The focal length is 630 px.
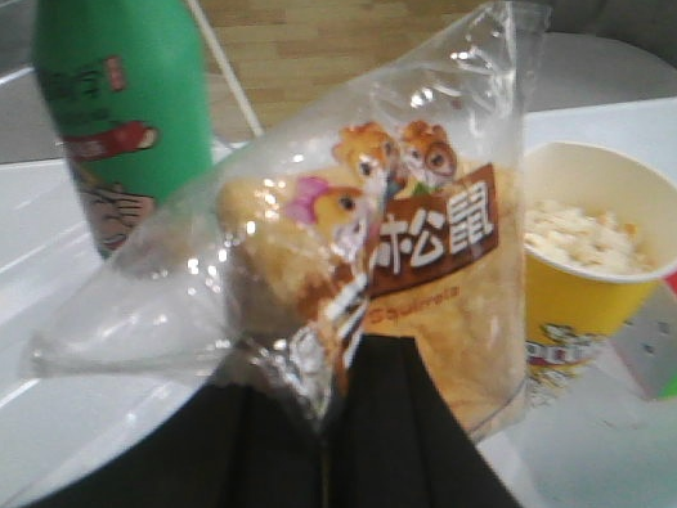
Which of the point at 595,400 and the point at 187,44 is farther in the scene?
the point at 595,400

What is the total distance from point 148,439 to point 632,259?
37.5 centimetres

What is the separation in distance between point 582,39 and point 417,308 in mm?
1560

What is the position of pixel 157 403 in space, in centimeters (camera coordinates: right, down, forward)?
(-13.8, 11.4, 48.5)

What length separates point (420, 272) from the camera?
0.132 metres

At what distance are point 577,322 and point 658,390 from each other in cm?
15.1

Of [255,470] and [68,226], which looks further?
[68,226]

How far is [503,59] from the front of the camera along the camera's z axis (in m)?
0.152

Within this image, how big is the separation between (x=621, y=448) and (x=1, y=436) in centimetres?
45.0

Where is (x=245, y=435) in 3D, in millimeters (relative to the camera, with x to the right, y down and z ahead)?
(-12, 24, 85)

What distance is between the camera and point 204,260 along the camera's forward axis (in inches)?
4.40

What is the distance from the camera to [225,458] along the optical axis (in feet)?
0.250

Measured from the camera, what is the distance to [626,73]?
1386 mm

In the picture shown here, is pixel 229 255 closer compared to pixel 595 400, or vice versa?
pixel 229 255

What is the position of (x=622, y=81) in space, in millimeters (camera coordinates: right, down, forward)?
(610, -371, 1367)

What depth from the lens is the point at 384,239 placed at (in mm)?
126

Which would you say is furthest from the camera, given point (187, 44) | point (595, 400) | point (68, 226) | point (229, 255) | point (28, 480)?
point (68, 226)

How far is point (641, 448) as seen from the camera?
0.469m

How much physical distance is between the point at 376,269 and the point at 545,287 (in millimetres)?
267

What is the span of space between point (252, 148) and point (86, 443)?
0.407m

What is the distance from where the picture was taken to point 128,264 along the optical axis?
5.22 inches

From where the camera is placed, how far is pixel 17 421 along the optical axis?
47.4cm

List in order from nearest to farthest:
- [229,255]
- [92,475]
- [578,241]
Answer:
[92,475] → [229,255] → [578,241]
